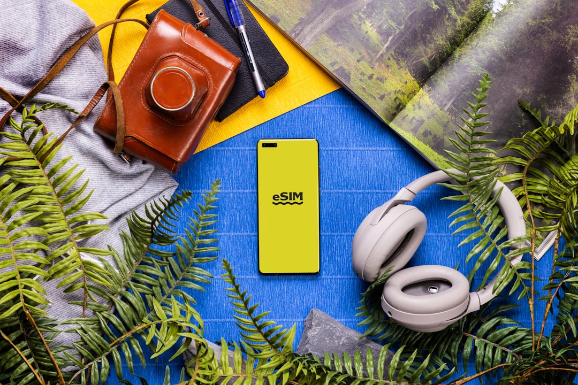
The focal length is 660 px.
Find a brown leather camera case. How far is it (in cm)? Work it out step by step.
Position in the image: (170, 93)
Edges: (139, 158), (199, 31)
Apparent size = √((199 - 139)² + (158 - 31)²) = 140 px
Actual size ≈ 15.5 cm
Depth = focal length · actual size / apparent size = 660 · 15.5 / 140 = 73.1 cm
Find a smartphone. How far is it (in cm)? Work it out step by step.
Position in the image: (288, 205)
Edges: (288, 139), (289, 274)
Apparent size = √((289 - 288)² + (274 - 139)²) = 135 px
Actual size ≈ 15.8 cm
Depth = focal length · actual size / apparent size = 660 · 15.8 / 135 = 77.2 cm
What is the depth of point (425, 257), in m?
0.790
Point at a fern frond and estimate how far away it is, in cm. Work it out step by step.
Position in the image: (481, 200)
Edges: (481, 78), (497, 293)
Apparent size = √((497 - 481)² + (293 - 78)²) = 216 px
Actual size ≈ 22.7 cm
Depth = focal length · actual size / apparent size = 660 · 22.7 / 216 = 69.4 cm
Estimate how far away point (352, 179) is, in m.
0.788
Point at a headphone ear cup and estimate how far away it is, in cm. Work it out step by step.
Position in the image: (425, 297)
Edges: (381, 302), (469, 292)
Apparent size = √((469 - 381)² + (302 - 292)²) = 89 px
Actual size ≈ 9.5 cm
Depth = focal length · actual size / apparent size = 660 · 9.5 / 89 = 70.4 cm
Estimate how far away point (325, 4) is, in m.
0.769
